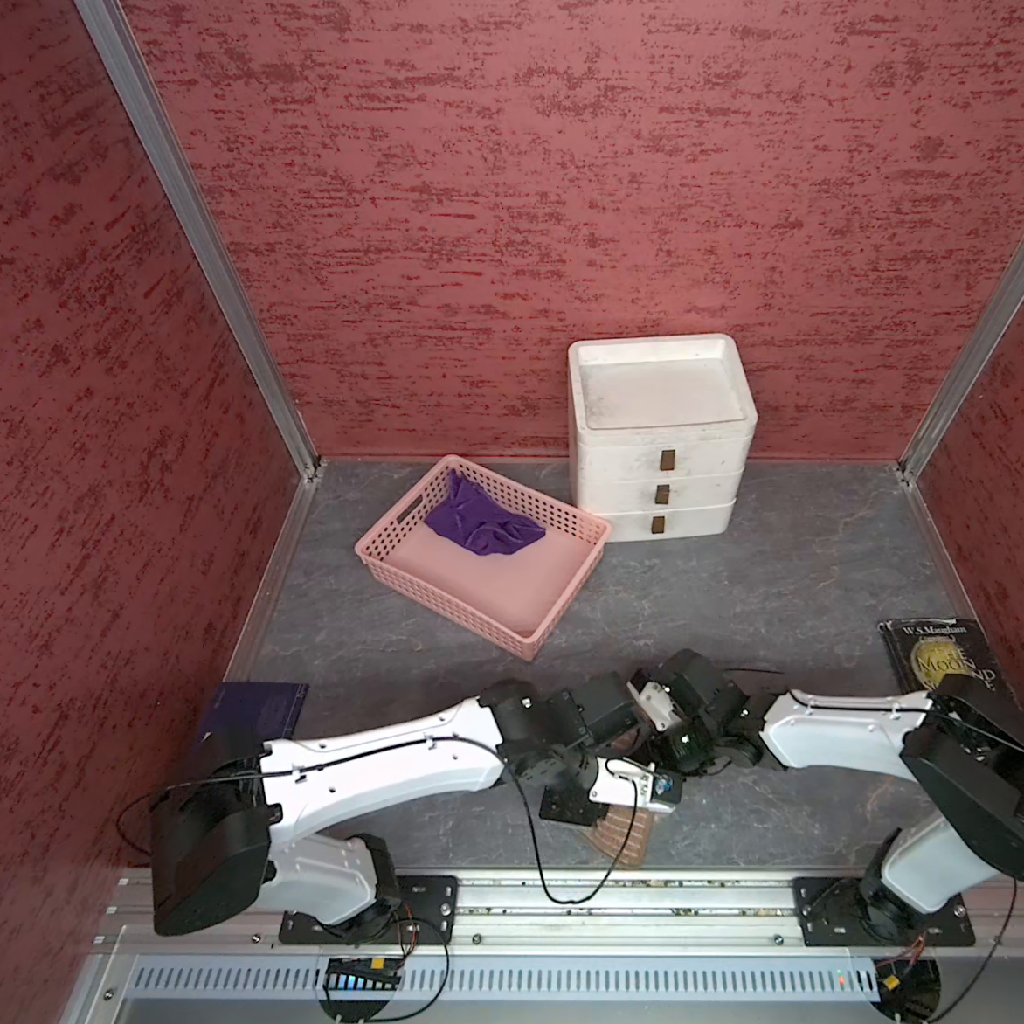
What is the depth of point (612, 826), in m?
0.81
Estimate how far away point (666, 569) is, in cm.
108.0
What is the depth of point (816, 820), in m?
0.83
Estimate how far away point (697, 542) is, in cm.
111.7
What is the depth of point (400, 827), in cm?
81.8
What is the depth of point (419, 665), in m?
0.96
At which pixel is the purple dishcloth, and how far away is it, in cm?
(471, 518), 110.0 cm
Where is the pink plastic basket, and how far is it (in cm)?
(516, 599), 103.9 cm
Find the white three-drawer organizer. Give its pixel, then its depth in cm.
(657, 467), 97.8 cm
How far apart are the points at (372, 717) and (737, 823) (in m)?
0.52
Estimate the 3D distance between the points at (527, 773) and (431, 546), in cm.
62.3
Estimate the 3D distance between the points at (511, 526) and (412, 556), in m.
0.18
